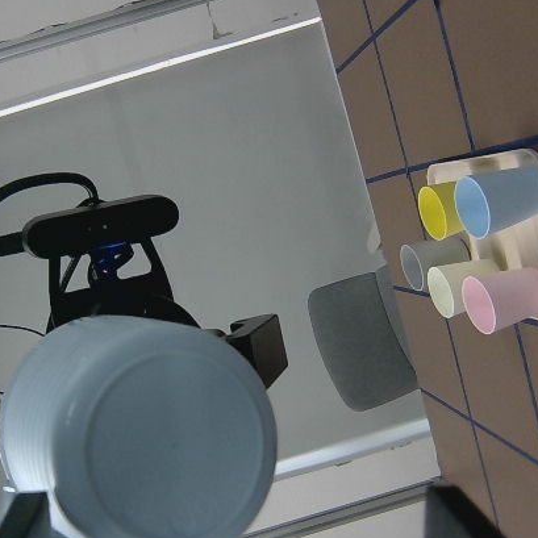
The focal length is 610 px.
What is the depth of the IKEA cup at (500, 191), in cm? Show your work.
Real size ≈ 6.5 cm
Edge pixels: (496, 171), (508, 226)
Apparent size = √((508 − 496)² + (226 − 171)²) = 56 px
Distance from the camera = focal length × real size / apparent size = 610 × 6.5 / 56 = 70.8 cm
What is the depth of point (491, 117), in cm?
78.1
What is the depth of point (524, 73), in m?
0.687
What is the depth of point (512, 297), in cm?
74.6
